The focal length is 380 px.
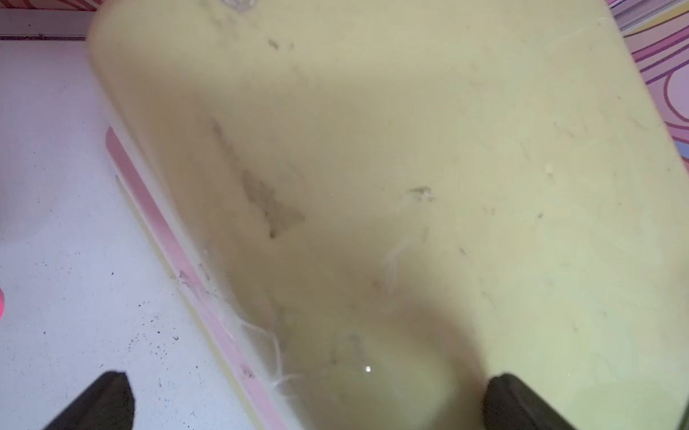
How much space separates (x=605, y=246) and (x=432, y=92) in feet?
0.279

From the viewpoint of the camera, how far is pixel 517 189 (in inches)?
4.81

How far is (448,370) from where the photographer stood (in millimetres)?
98

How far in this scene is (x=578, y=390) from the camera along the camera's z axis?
0.399 feet

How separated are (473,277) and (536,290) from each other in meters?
0.025

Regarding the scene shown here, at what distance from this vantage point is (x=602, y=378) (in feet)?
0.420

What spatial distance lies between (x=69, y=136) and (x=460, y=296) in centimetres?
28.1

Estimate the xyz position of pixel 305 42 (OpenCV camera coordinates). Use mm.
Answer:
(-10, -40, 91)

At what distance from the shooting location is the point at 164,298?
27.2 cm

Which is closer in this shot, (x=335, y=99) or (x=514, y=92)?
(x=335, y=99)

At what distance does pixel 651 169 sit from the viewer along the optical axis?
16.5 cm

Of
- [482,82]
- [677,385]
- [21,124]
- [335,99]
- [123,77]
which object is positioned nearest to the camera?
[123,77]

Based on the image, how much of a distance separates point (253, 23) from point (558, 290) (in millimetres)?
114

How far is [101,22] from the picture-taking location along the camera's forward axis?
2.85 inches

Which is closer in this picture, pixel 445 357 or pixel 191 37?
pixel 191 37

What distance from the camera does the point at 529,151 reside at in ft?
0.417

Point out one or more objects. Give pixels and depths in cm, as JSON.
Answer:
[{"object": "chest", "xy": [419, 140], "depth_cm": 10.5}]

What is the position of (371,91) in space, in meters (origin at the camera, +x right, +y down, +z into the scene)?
(0.007, -0.030, 0.099)
